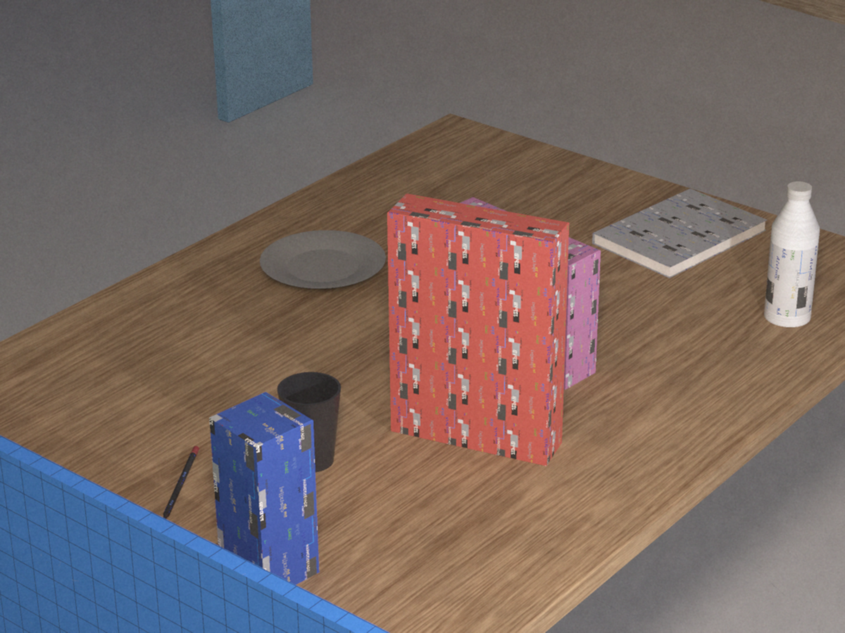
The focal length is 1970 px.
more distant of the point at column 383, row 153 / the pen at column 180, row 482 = The point at column 383, row 153
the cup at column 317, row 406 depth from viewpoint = 2.18 meters
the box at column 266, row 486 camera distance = 1.96 meters
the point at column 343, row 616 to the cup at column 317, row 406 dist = 0.39 meters
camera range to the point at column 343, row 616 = 1.84 meters
